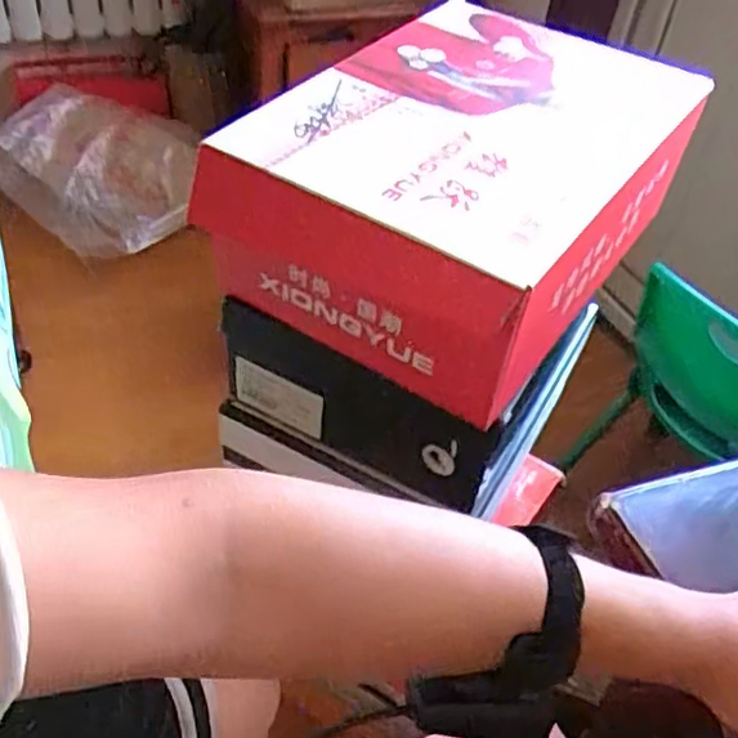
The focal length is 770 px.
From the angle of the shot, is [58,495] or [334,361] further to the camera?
[334,361]

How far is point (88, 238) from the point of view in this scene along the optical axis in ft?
5.364

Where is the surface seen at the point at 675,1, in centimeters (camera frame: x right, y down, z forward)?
(63.1, -75.7, 163.3)

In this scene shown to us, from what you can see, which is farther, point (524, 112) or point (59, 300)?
point (59, 300)

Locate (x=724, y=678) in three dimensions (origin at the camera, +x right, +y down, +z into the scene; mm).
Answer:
(173, 151, 381)

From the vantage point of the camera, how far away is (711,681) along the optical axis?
38.3 centimetres

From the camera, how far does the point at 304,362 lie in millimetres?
566

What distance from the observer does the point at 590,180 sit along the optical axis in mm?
482

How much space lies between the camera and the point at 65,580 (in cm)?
25.1

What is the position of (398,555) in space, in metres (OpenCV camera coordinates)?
(0.012, 0.077, 0.316)

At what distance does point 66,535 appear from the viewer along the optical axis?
0.847ft

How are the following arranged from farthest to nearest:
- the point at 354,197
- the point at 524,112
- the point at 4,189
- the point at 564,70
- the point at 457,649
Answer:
the point at 4,189, the point at 564,70, the point at 524,112, the point at 354,197, the point at 457,649

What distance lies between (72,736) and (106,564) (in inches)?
8.81

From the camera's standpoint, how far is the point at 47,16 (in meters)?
1.624

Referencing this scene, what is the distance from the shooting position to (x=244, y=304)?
562 mm

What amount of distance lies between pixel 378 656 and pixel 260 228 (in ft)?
0.949

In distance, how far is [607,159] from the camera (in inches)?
19.74

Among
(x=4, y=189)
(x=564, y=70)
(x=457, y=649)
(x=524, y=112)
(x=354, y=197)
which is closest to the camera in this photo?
(x=457, y=649)

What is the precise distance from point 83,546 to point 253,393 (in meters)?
0.353

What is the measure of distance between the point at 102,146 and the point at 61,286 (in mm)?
332

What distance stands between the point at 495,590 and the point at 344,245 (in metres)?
0.224

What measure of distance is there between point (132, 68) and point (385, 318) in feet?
4.990
